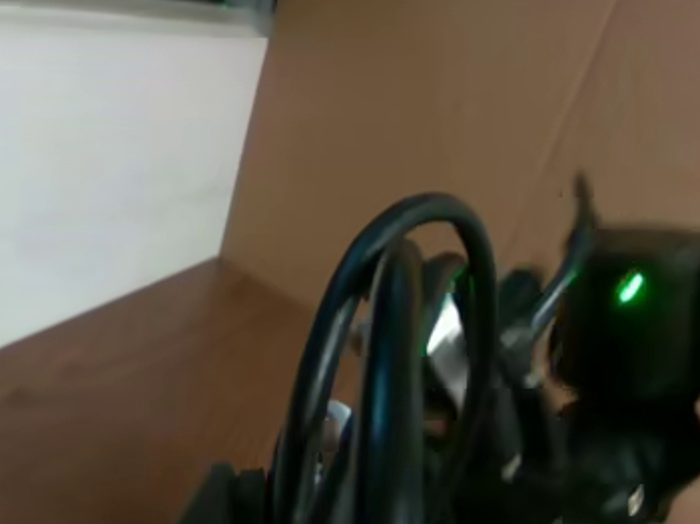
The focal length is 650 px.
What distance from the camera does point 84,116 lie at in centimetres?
65.5

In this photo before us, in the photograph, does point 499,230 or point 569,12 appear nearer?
point 569,12

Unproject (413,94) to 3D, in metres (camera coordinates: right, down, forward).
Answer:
(0.080, -0.218, 0.858)

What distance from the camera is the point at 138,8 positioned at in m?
0.692

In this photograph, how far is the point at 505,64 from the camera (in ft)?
2.641

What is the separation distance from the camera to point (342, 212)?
3.100 feet

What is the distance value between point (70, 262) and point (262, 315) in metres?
0.301

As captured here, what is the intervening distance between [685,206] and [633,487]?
60.2 centimetres

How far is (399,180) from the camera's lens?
89.7 cm

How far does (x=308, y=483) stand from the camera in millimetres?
85

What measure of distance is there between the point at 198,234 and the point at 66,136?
13.47 inches

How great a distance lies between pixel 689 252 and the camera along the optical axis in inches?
10.47

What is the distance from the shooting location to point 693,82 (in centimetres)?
73.6

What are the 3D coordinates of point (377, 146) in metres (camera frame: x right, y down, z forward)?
(0.035, -0.158, 0.895)

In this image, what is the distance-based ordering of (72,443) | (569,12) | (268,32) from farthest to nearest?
(268,32) → (569,12) → (72,443)

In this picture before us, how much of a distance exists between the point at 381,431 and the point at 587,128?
31.02 inches

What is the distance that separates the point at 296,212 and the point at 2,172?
0.463m

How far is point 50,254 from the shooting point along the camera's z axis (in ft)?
2.272

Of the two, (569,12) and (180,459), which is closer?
(180,459)

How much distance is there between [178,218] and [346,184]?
24.3 centimetres

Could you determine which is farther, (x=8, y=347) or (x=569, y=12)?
(x=569, y=12)

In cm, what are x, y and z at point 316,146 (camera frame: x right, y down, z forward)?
(-5.1, -16.6, 93.2)

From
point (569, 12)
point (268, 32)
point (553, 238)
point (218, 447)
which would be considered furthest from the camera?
point (268, 32)
